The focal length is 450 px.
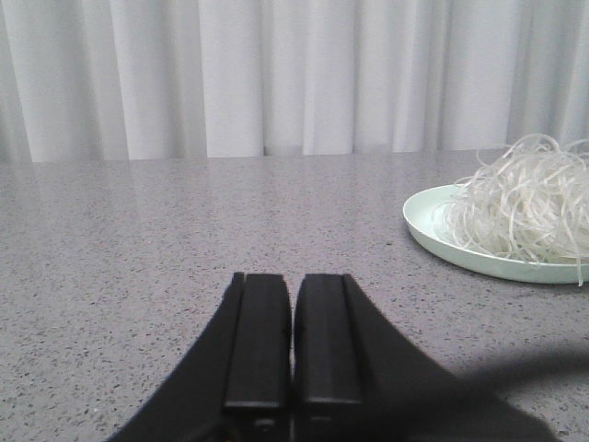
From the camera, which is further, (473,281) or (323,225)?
(323,225)

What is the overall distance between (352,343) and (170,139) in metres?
0.70

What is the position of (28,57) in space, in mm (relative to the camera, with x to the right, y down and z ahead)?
(-391, -209, 666)

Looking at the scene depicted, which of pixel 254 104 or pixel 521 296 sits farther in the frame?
pixel 254 104

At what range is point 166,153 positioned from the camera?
29.19 inches

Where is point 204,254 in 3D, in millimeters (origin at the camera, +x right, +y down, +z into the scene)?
(-78, 46, 388)

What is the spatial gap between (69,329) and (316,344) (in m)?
0.26

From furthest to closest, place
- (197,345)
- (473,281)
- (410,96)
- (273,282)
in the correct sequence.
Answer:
(410,96) → (473,281) → (273,282) → (197,345)

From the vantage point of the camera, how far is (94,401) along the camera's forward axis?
8.97 inches

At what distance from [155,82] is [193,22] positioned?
10.8 centimetres

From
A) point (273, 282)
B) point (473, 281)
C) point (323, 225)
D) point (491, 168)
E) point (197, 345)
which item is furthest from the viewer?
point (323, 225)

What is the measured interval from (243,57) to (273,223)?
336mm

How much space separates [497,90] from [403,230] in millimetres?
404

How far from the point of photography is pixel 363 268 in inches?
13.87

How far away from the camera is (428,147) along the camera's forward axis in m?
0.75

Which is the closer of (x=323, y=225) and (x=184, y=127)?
(x=323, y=225)

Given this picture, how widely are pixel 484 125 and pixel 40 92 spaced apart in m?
0.69

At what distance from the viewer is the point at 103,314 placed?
30.5 cm

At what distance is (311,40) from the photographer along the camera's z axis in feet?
2.17

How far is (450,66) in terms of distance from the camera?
2.364 feet

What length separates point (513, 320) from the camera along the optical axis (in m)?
0.28

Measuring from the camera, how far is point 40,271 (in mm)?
372

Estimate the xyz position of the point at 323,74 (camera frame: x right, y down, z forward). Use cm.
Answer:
(4.2, -19.1, 68.1)
